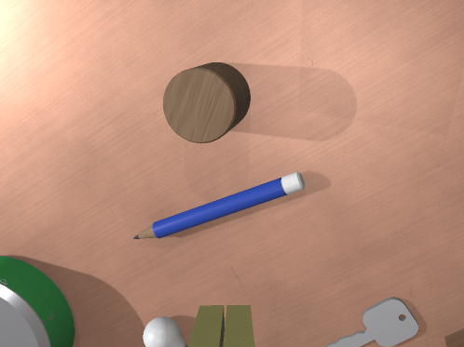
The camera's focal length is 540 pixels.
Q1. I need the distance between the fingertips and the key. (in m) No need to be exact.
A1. 0.18 metres.

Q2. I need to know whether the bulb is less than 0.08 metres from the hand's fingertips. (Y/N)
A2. N.

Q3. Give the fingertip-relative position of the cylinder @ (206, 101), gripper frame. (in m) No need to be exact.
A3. 0.01 metres to the left, then 0.04 metres up, then 0.13 metres forward.

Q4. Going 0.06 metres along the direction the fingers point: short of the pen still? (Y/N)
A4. Y.

